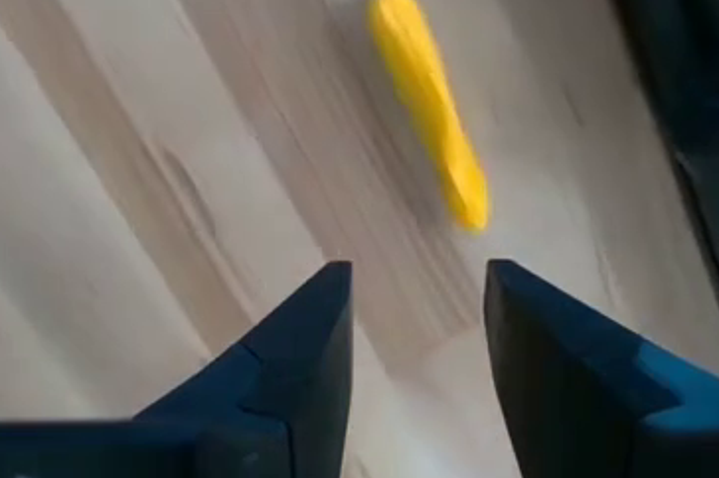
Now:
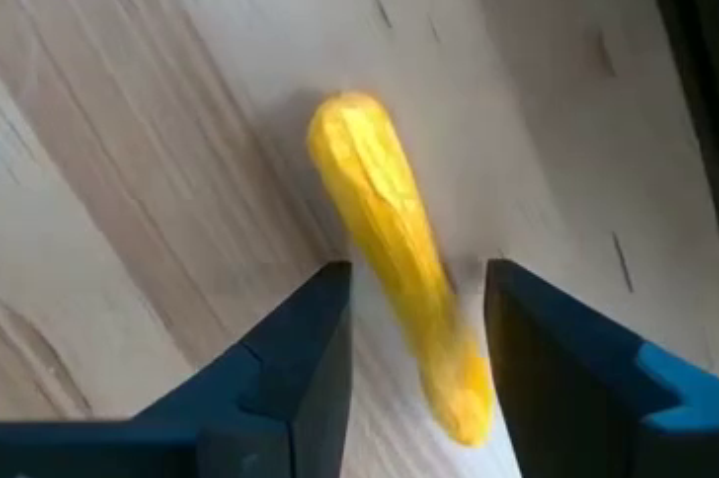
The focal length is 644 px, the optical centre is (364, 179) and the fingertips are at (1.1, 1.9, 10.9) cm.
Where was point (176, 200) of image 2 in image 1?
[279, 65]
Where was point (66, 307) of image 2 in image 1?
[200, 146]
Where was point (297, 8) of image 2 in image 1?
out of view
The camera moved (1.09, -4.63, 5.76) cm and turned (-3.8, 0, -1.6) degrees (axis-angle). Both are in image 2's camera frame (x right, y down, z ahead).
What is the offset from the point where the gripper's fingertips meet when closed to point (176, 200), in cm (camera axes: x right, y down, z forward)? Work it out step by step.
In image 1: (279, 65)
Lens distortion: small
Without the rotation = (279, 65) rotated by (3.8, 0, 1.6) degrees = (282, 18)
Parallax in y = 18 - 200 = -182 px
Pixels from centre = 18 - 179 = -161 px
Depth = (focal length * move down - pixels from centre * move ahead) / parallax = (644 * (-4.63) - (-161) * 5.76) / (-182) = (-2981.72 - (-927.36)) / (-182) = -2054.36 / (-182) = 11.3 cm
Right of the camera = (x - centre x) * depth / focal length = (176 - 364) * 11.3 / 644 = -3.3 cm
Down from the camera = (y - centre y) * depth / focal length = (200 - 179) * 11.3 / 644 = 0.4 cm
Offset = (right, down, depth) - fingertips = (-3.3, 0.4, 11.3) - (1.1, 1.9, 10.9) = (-4.4, -1.5, 0.4) cm
Between the fingers? maybe
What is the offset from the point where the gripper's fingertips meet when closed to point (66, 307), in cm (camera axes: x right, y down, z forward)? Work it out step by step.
In image 1: (200, 146)
Lens distortion: small
Without the rotation = (200, 146) rotated by (3.8, 0, 1.6) degrees = (201, 98)
Parallax in y = 98 - 307 = -209 px
Pixels from centre = 98 - 179 = -81 px
Depth = (focal length * move down - pixels from centre * move ahead) / parallax = (644 * (-4.63) - (-81) * 5.76) / (-209) = (-2981.72 - (-466.56)) / (-209) = -2515.16 / (-209) = 12.0 cm
Right of the camera = (x - centre x) * depth / focal length = (66 - 364) * 12.0 / 644 = -5.6 cm
Down from the camera = (y - centre y) * depth / focal length = (307 - 179) * 12.0 / 644 = 2.4 cm
Offset = (right, down, depth) - fingertips = (-5.6, 2.4, 12.0) - (1.1, 1.9, 10.9) = (-6.7, 0.5, 1.1) cm
Between the fingers? no
